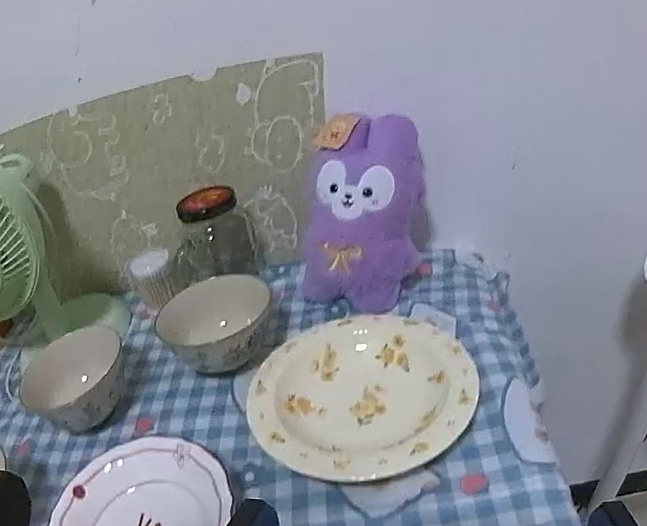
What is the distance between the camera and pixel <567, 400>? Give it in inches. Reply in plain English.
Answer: The estimated depth of pixel <567, 400> from the camera is 33.0 inches.
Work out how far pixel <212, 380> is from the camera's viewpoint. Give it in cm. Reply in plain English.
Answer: The depth of pixel <212, 380> is 53.8 centimeters.
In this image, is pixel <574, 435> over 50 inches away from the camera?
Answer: No.
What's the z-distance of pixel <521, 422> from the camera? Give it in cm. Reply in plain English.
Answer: The camera is separated from pixel <521, 422> by 41.2 centimeters.
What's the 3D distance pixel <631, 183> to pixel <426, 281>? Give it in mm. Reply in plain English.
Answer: The Euclidean distance from pixel <631, 183> to pixel <426, 281> measures 327 millimeters.
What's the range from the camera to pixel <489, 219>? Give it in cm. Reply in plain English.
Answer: The camera is separated from pixel <489, 219> by 67.4 centimeters.
